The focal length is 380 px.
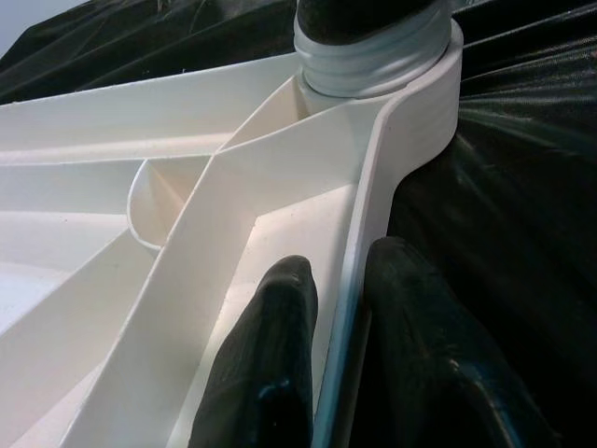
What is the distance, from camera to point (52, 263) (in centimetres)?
19.8

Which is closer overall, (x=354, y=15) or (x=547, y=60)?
(x=354, y=15)

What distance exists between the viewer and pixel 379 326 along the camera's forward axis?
7.9 cm

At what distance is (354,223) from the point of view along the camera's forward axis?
3.76 inches

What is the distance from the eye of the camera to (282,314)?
6.9 cm

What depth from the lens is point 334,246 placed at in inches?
5.32

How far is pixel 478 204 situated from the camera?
0.429 feet

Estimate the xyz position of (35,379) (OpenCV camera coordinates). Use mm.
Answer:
(-94, 56, 132)

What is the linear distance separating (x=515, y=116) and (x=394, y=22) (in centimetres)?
7.2

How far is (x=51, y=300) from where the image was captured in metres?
0.134

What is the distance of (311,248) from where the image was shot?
14.1 centimetres

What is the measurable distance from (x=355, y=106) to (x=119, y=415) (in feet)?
0.385

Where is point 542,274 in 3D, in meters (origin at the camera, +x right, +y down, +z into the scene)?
(0.070, 0.016, 0.110)

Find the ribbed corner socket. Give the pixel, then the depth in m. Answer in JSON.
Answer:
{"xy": [373, 55], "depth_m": 0.119}

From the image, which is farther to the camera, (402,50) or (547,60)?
(547,60)

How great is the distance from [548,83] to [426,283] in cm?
13.3
